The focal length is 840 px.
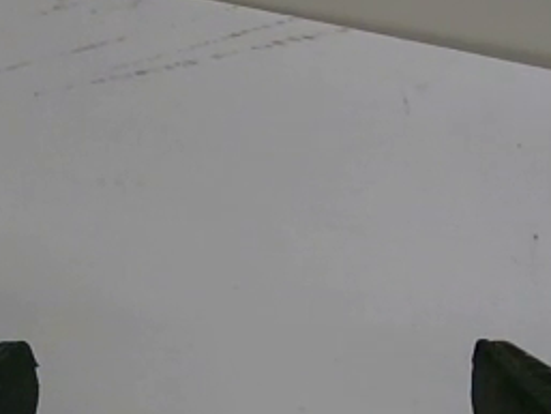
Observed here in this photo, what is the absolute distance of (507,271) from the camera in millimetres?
493

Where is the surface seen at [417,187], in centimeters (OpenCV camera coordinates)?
(8.8, -1.1, 52.2)

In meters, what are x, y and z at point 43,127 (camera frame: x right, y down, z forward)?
(-0.139, -0.047, 0.509)

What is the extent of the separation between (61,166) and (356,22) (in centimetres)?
23.7

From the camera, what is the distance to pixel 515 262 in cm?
49.7

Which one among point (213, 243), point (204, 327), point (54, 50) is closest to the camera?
point (204, 327)

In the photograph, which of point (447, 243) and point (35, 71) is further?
point (35, 71)

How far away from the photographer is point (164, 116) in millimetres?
528

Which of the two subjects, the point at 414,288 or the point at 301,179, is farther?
the point at 301,179

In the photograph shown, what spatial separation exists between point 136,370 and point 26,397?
282 millimetres

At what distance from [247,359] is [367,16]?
0.916ft

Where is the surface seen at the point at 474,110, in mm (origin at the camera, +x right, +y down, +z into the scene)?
(135, -65, 571)

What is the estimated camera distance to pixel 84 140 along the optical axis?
507 millimetres

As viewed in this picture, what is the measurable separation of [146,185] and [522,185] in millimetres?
236

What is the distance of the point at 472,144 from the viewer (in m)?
0.553

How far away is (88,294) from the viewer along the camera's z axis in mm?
443

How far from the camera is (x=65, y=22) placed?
0.566 metres

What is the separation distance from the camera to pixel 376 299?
468 millimetres

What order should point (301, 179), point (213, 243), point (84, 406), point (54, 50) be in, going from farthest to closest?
point (54, 50)
point (301, 179)
point (213, 243)
point (84, 406)

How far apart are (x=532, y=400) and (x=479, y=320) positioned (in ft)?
1.211

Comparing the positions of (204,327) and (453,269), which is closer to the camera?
(204,327)

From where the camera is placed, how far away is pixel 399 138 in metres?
0.546

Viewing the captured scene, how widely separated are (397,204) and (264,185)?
8.2 centimetres
